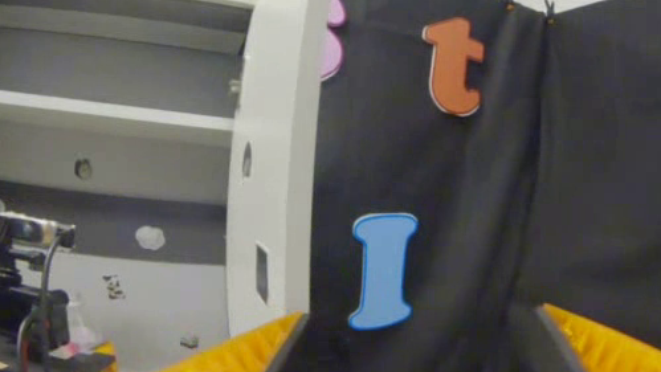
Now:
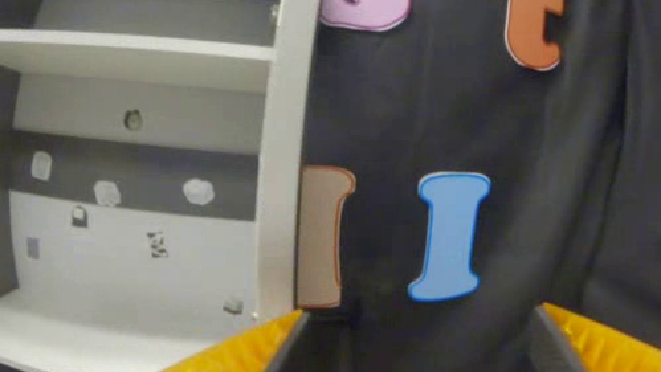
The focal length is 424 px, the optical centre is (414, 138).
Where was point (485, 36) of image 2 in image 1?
[411, 85]
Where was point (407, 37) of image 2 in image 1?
[340, 88]
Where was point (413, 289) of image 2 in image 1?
[353, 319]
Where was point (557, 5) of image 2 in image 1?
[477, 53]
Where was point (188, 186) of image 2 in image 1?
[140, 232]
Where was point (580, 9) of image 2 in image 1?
[500, 56]
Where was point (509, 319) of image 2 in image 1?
[441, 344]
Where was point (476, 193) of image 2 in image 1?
[405, 232]
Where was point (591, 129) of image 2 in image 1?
[507, 168]
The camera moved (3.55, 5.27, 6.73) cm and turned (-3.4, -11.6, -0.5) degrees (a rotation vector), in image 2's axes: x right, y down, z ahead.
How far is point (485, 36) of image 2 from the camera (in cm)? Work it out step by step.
Same point in image 1: (411, 85)
Lens distortion: too large to triangulate
Estimated depth ≈ 87.6 cm
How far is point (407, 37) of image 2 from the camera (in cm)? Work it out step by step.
Same point in image 1: (340, 88)
Lens distortion: too large to triangulate
Estimated depth ≈ 82.4 cm
